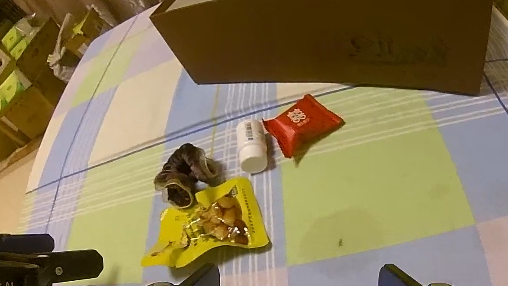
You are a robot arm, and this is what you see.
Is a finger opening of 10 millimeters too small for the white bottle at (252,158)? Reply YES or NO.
YES

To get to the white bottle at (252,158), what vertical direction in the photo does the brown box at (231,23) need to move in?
down

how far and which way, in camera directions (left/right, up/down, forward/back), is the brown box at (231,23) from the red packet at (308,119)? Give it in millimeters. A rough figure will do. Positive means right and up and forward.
-75, 100, -5

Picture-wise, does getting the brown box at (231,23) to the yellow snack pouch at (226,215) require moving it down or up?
down

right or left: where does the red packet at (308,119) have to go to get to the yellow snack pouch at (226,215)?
left

